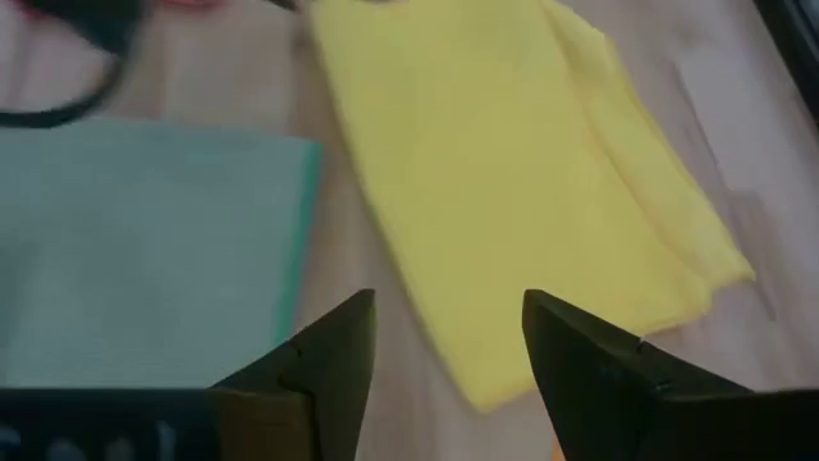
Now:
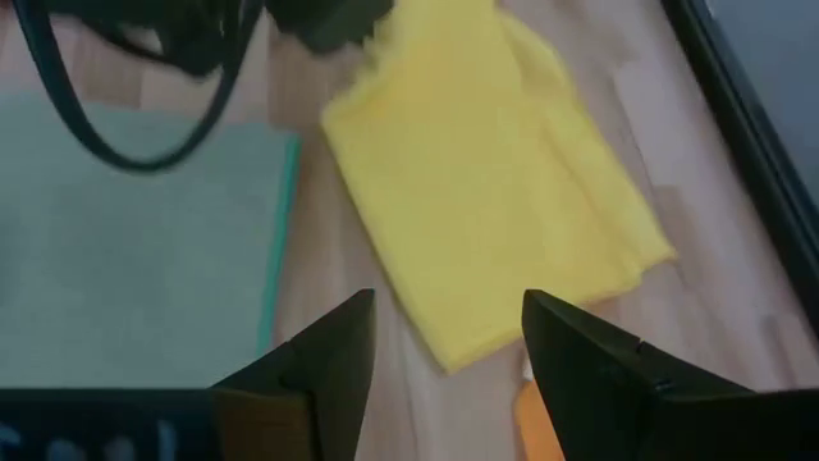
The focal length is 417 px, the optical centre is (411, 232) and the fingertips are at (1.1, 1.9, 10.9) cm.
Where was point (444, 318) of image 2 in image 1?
[473, 347]
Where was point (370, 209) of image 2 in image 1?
[383, 208]
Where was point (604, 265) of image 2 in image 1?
[662, 287]
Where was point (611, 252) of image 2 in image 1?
[670, 271]
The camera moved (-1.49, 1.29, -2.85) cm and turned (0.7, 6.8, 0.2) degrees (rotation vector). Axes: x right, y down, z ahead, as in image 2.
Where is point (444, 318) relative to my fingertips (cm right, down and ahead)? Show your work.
Same point in image 1: (473, 347)
Lens distortion: small
With the camera's turn undone = (473, 347) rotated by (-0.7, -6.8, -0.2) degrees = (424, 351)
Parallax in y = 351 - 318 = 33 px
Pixels from centre = 351 - 232 = 119 px
Depth = (focal length * move down - pixels from centre * move ahead) / parallax = (417 * 1.29 - 119 * (-2.85)) / 33 = (537.93 - (-339.15)) / 33 = 877.08 / 33 = 26.6 cm
Right of the camera = (x - centre x) * depth / focal length = (444 - 411) * 26.6 / 417 = 2.1 cm
Down from the camera = (y - centre y) * depth / focal length = (318 - 232) * 26.6 / 417 = 5.5 cm
From the fingertips = (right, down, depth) - fingertips = (2.1, 5.5, 26.6) - (1.1, 1.9, 10.9) = (1.0, 3.6, 15.7) cm
Between the fingers? no
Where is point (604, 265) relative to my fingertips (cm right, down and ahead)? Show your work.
Same point in image 1: (662, 287)
Lens distortion: small
With the camera's turn undone = (662, 287) rotated by (-0.7, -6.8, -0.2) degrees = (599, 288)
Parallax in y = 288 - 265 = 23 px
Pixels from centre = 288 - 232 = 56 px
Depth = (focal length * move down - pixels from centre * move ahead) / parallax = (417 * 1.29 - 56 * (-2.85)) / 23 = (537.93 - (-159.6)) / 23 = 697.53 / 23 = 30.3 cm
Right of the camera = (x - centre x) * depth / focal length = (604 - 411) * 30.3 / 417 = 14.0 cm
Down from the camera = (y - centre y) * depth / focal length = (265 - 232) * 30.3 / 417 = 2.4 cm
From the fingertips = (right, down, depth) - fingertips = (14.0, 2.4, 30.3) - (1.1, 1.9, 10.9) = (12.9, 0.5, 19.4) cm
Between the fingers? no
